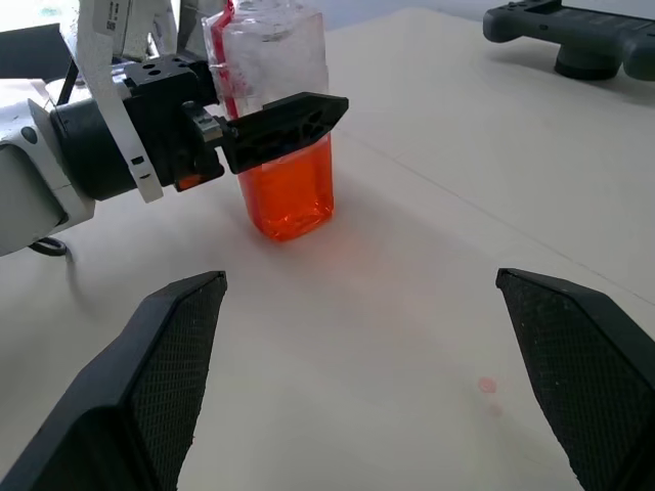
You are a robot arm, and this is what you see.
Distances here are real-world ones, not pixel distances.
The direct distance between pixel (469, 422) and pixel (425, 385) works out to 26 mm.
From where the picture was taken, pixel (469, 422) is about 168 mm away.
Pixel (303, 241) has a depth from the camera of 272 mm.
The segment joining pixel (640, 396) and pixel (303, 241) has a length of 221 mm.
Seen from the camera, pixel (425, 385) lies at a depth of 188 mm.
